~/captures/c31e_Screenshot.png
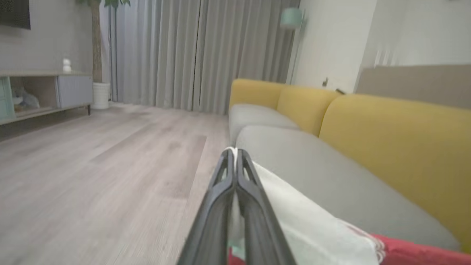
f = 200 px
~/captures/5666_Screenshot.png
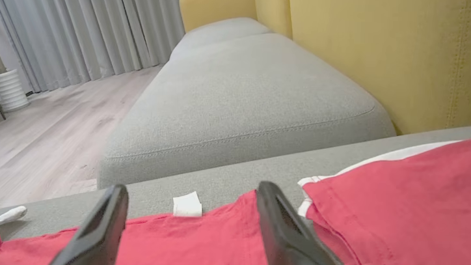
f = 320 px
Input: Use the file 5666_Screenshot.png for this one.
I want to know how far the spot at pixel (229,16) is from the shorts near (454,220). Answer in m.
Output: 2.73
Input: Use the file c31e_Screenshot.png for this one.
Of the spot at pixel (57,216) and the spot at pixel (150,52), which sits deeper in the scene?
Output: spot at pixel (150,52)
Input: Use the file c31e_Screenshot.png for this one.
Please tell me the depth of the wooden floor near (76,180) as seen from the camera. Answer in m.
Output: 1.08
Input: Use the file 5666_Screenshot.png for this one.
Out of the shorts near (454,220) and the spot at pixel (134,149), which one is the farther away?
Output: spot at pixel (134,149)
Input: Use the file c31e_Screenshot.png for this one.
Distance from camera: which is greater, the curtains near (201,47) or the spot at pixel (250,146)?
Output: curtains near (201,47)
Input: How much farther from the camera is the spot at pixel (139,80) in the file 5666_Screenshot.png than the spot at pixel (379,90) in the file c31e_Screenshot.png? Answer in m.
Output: 1.67
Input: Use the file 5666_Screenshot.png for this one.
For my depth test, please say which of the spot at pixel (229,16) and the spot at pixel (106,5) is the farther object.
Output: spot at pixel (106,5)
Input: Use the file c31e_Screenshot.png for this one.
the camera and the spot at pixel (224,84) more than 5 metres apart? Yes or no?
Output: No.
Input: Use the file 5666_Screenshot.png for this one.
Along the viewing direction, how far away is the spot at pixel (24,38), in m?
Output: 3.42
